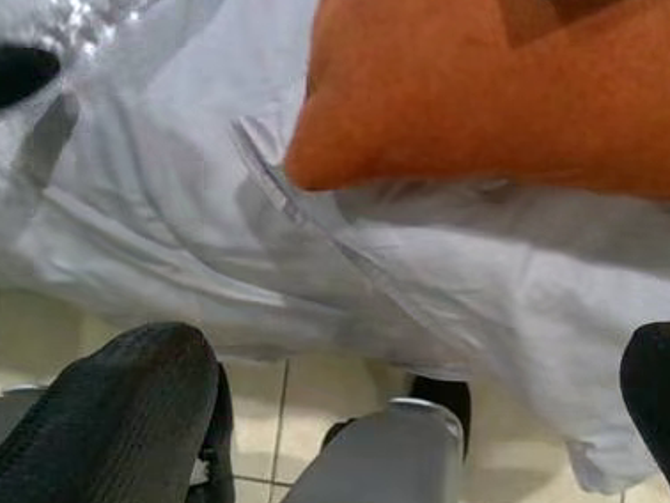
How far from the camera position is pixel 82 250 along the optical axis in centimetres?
41.9

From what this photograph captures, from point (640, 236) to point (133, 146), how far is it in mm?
251

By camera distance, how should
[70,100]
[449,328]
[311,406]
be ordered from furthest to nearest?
[311,406], [70,100], [449,328]

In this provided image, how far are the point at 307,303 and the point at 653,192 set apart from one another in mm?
245

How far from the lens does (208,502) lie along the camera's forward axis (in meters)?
0.76

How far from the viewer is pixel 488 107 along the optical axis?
0.736 ft

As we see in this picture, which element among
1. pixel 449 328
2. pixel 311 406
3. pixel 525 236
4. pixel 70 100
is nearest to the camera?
pixel 525 236

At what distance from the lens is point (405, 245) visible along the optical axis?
0.983ft

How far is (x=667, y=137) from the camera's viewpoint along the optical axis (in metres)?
0.21

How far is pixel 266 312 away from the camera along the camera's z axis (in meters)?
0.44

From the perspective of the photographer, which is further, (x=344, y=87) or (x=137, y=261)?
(x=137, y=261)

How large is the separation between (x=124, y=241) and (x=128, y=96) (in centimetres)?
8.1

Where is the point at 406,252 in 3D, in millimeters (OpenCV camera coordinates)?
(30, 1, 302)

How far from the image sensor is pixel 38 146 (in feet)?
1.28

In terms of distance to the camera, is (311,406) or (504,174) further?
(311,406)

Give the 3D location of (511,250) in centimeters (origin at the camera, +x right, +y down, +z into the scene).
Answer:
(7.3, 0.0, 29.4)

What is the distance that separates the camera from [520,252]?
294 mm

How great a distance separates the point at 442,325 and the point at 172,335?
254 millimetres

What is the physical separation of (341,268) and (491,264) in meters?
0.12

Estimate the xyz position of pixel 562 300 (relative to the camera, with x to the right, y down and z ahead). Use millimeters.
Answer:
(97, 21, 301)

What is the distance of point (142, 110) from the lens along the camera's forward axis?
0.38 metres

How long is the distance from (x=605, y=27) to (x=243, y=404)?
2.117 feet
